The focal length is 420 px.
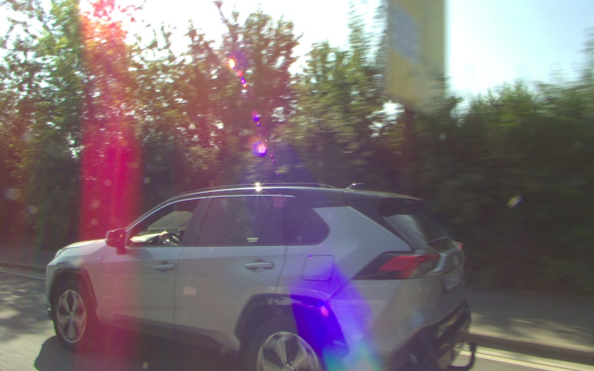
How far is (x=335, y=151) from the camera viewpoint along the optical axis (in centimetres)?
860

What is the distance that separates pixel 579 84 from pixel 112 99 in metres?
11.0

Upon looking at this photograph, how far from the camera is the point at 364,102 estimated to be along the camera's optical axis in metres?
9.38

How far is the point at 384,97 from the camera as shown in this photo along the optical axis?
6634 mm

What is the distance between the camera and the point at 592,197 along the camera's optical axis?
6609 millimetres

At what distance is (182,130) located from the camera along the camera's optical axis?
14.4m

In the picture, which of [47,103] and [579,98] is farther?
[47,103]

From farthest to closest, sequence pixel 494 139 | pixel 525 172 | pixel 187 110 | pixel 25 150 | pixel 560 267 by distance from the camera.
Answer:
pixel 187 110, pixel 25 150, pixel 494 139, pixel 525 172, pixel 560 267

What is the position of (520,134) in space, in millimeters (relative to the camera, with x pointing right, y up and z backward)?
(3734, 807, -7116)

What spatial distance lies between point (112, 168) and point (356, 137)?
7.16 m

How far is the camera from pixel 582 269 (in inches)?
247

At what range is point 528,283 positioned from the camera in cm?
683

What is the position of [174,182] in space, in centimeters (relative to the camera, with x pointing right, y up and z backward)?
(-328, 8, -1114)

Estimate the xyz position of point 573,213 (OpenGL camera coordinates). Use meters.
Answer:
(4.32, -0.42, -6.64)

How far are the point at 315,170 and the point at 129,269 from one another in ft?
17.8

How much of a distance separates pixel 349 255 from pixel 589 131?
5.90 meters

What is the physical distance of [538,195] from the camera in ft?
22.3

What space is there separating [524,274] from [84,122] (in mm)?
11563

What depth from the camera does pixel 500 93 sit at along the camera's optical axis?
8.15m

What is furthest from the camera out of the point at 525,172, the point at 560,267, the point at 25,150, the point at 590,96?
the point at 25,150

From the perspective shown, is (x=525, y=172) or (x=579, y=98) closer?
(x=525, y=172)

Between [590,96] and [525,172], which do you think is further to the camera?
[590,96]

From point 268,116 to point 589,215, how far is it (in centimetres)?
859
